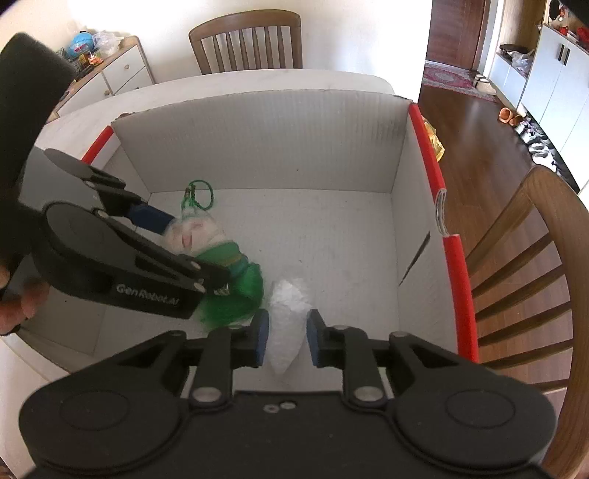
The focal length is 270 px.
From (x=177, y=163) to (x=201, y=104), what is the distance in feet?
0.23

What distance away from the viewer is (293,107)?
181 millimetres

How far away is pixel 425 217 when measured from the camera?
143 mm

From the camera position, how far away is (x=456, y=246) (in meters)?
0.11

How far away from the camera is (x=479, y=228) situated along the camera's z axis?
101.1cm

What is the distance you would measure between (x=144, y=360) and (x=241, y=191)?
20.7 cm

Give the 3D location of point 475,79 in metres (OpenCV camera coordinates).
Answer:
(1.568, -1.472, 1.592)

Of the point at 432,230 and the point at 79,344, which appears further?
the point at 79,344

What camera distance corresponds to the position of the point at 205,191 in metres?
0.26

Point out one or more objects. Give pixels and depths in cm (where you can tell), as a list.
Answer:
- low white cabinet (122, 74): 76.8 cm
- pouch (199, 236): 16.4 cm
- box (276, 140): 20.8 cm
- small clear plastic bag (289, 299)

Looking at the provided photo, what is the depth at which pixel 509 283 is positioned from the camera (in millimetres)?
834

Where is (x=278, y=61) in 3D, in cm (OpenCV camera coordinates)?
(-4.4, -72.1, 85.9)

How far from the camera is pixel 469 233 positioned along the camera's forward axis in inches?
39.57

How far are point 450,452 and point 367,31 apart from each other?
1.14 meters

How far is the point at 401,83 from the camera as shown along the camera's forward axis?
0.92 metres

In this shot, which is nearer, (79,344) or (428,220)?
(428,220)

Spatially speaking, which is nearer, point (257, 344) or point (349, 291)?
point (257, 344)

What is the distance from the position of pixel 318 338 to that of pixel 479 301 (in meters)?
0.99
